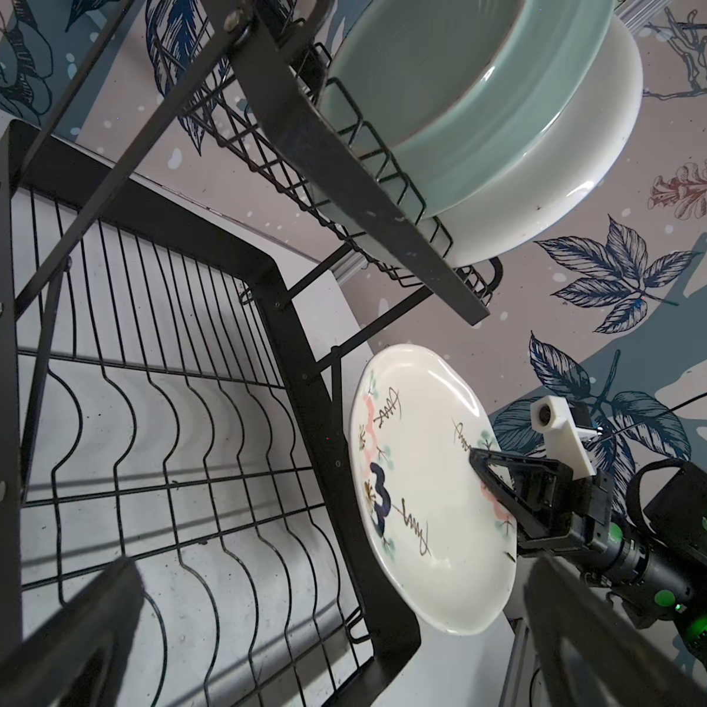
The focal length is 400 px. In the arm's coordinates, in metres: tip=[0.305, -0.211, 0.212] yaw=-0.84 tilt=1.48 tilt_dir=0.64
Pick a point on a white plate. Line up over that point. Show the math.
White plate: pixel (438, 524)
Spot straight below the gripper: below the picture
Gap right in the picture ≈ 0.196 m
Gap up in the picture ≈ 0.133 m
Picture right, in the arm's axes = (cos(yaw), sin(yaw)) = (cos(-0.84), sin(-0.84)) = (0.667, -0.745)
Picture up, in the arm's axes = (-sin(yaw), cos(yaw)) = (0.745, 0.667)
Move = gap right · picture right + gap up · picture up = 0.196 · (0.667, -0.745) + 0.133 · (0.745, 0.667) = (0.230, -0.057) m
Target = tip + move = (0.305, -0.211) + (0.230, -0.057) = (0.535, -0.268) m
Length of the move = √(0.230² + (-0.057)²) = 0.237 m
Lined up already (within 0.02 m)? 0.237 ≥ 0.02, so no
